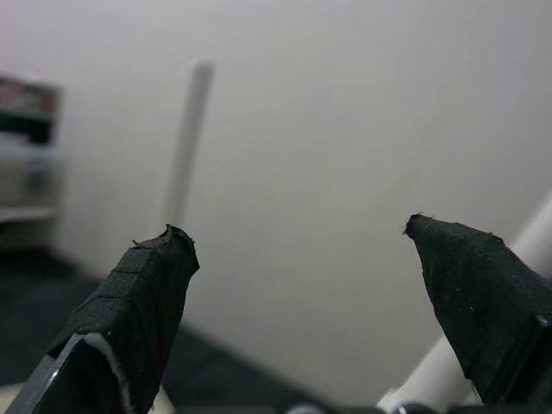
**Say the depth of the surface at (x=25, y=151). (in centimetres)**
80.3 centimetres or so.

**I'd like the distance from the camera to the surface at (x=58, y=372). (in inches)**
Somewhere near 2.2 inches.

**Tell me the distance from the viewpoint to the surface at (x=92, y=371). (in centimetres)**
It's 6.0 centimetres away.

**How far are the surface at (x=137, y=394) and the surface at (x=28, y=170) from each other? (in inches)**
Around 36.5 inches.

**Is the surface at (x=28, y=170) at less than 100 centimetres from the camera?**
Yes

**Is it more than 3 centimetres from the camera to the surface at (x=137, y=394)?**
Yes

